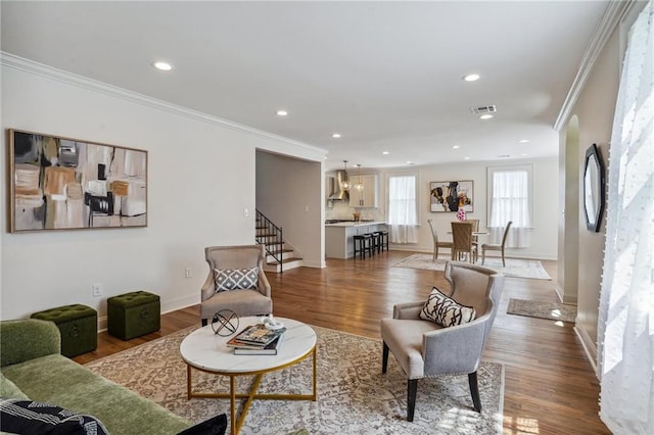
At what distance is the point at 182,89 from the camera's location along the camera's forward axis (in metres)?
3.47

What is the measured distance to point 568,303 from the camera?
449 cm

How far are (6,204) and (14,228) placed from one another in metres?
0.20

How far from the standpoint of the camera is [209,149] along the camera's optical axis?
14.9ft

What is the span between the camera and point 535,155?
26.0ft

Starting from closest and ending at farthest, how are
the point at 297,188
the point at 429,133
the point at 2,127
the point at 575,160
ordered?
the point at 2,127 < the point at 575,160 < the point at 429,133 < the point at 297,188

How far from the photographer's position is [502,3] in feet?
6.64

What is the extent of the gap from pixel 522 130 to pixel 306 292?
431 cm

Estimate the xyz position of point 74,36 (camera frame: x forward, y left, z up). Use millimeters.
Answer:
(2422, 1839, 1319)

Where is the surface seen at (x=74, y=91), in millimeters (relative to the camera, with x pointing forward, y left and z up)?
(3186, 2419, 1207)

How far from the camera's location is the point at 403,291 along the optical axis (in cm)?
521

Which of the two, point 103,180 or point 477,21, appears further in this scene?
point 103,180

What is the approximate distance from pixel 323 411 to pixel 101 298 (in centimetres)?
269

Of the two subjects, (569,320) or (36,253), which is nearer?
(36,253)

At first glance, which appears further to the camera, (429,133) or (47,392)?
(429,133)

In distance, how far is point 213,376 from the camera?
2.56 meters

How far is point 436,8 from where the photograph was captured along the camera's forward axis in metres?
2.06

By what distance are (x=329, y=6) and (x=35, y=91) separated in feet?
8.99

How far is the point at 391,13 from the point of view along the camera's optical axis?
6.95 ft

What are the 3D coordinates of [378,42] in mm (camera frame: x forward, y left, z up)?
(2480, -384, 1305)

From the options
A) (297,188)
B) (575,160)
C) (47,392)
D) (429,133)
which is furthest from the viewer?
(297,188)

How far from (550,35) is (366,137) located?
358 cm

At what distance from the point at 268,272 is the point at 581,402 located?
17.7 ft
